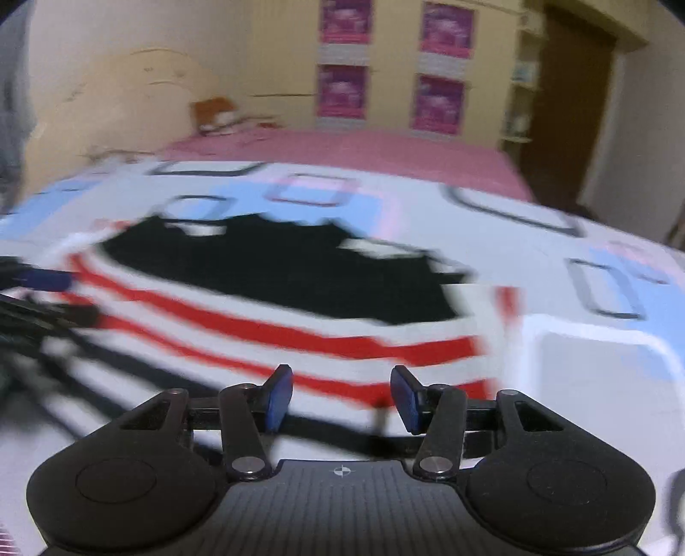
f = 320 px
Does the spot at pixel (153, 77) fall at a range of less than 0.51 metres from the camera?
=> no
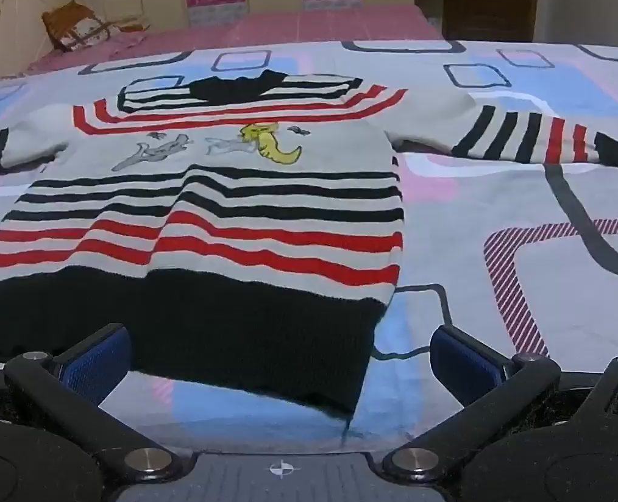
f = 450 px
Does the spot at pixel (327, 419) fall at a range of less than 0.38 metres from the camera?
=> yes
